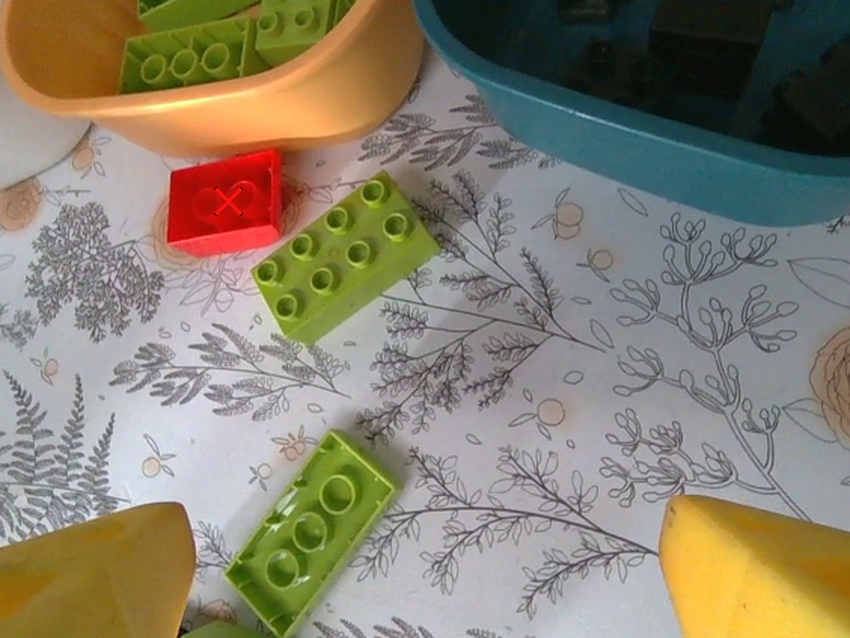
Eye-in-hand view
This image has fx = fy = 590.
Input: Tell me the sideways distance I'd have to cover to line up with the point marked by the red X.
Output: 2.9 inches to the left
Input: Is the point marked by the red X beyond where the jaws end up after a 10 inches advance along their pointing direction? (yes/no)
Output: no
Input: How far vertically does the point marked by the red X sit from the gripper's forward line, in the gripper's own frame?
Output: 0.5 inches up
